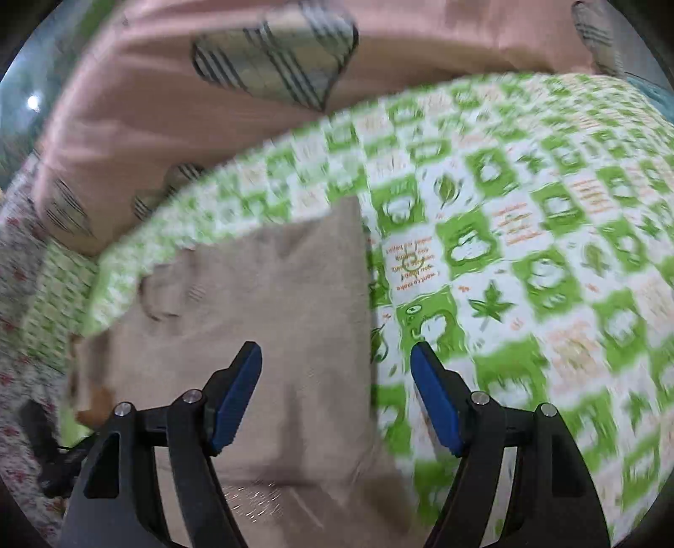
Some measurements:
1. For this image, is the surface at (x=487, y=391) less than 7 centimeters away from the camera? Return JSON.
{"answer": false}
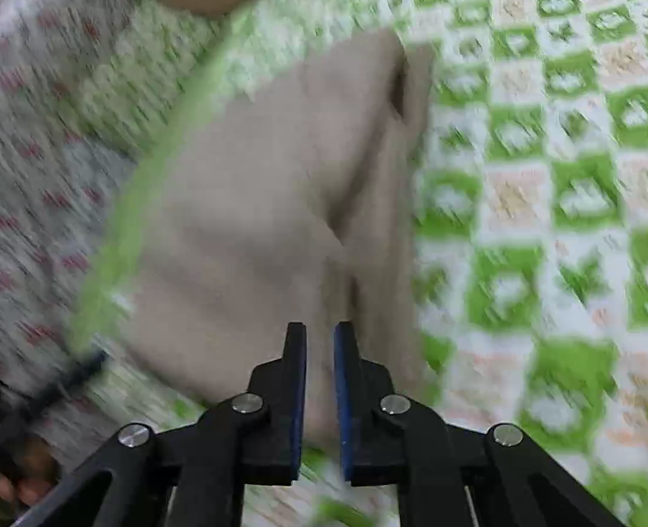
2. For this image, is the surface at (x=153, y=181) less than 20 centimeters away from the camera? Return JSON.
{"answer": false}
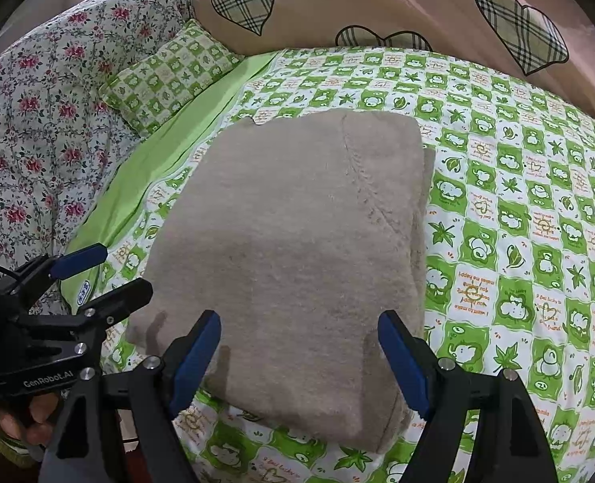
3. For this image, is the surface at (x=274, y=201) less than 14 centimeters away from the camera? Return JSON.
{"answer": false}
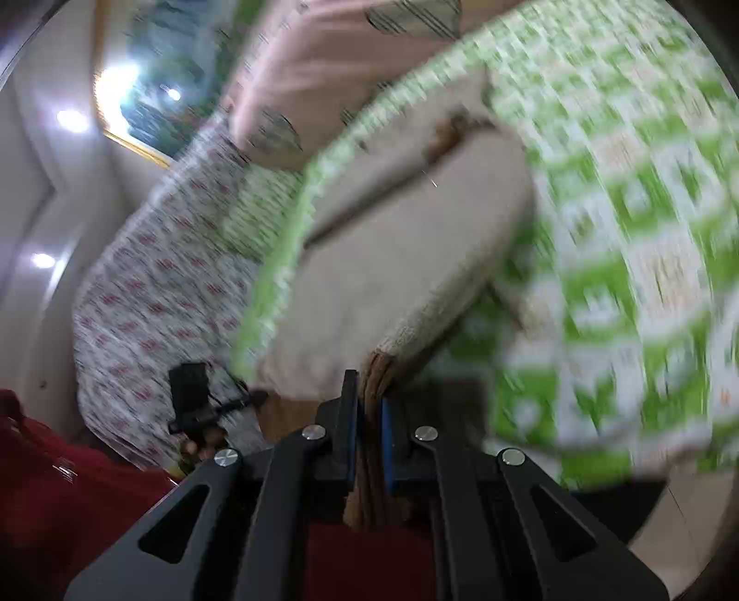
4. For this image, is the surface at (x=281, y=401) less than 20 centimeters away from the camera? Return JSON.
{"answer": false}
